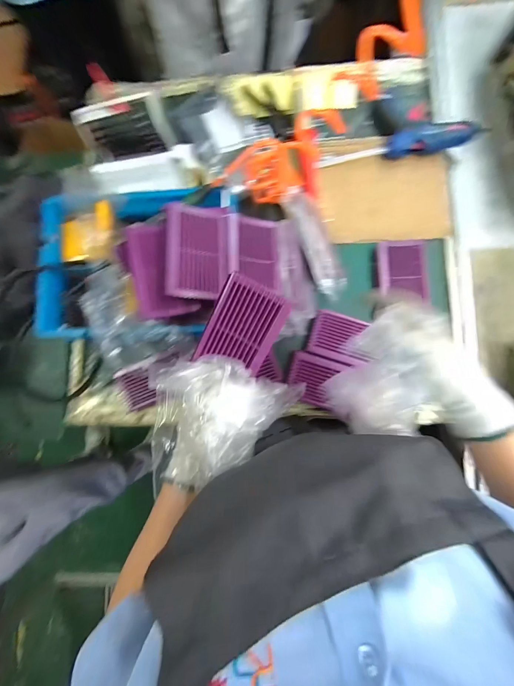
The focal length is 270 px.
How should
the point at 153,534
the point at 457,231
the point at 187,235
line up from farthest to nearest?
the point at 457,231 > the point at 187,235 > the point at 153,534

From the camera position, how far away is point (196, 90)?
1.945 ft

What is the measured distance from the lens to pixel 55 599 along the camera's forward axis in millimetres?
1265

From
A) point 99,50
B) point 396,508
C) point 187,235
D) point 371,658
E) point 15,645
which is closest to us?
point 371,658

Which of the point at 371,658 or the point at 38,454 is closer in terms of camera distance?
the point at 371,658

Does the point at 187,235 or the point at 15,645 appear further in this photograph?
the point at 15,645

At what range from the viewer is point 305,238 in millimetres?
475

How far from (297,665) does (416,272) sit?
0.561 meters

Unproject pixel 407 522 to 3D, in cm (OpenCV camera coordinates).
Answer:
(9.9, 11.8, 17.8)

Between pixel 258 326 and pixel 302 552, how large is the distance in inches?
9.49

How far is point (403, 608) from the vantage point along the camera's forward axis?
0.502 ft

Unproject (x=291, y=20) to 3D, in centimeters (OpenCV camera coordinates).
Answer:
(8.3, -78.3, 65.9)

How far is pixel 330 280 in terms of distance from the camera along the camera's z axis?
1.538ft

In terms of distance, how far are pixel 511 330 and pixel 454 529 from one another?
0.526 metres

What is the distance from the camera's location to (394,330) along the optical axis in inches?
10.76

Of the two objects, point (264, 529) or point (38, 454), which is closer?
point (264, 529)

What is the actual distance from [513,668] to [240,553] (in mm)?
150

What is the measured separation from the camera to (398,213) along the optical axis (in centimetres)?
56.9

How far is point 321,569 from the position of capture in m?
0.166

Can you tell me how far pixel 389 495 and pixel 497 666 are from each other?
0.082m

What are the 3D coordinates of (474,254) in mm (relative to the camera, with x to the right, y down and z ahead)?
(443, -180, 552)

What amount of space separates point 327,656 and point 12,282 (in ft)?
2.309

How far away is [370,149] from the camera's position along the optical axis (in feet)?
1.796
